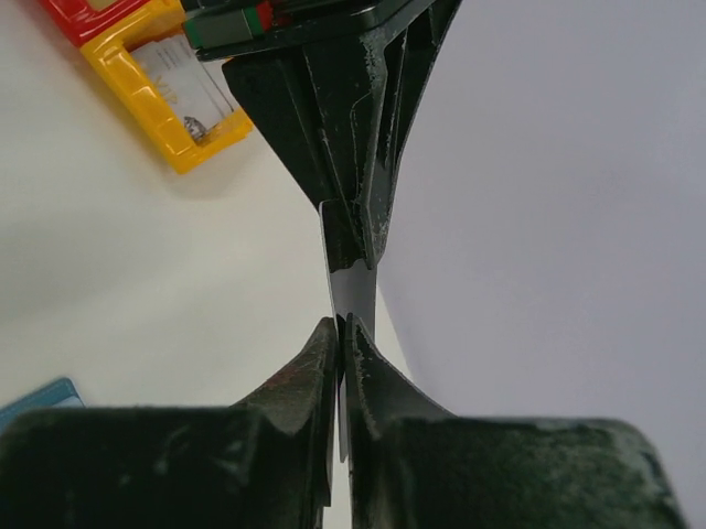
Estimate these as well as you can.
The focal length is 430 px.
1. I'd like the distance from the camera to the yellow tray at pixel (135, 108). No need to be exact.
357 millimetres
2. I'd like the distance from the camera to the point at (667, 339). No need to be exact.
548 millimetres
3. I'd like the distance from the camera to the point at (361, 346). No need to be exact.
112 millimetres
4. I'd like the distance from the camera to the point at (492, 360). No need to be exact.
665 millimetres
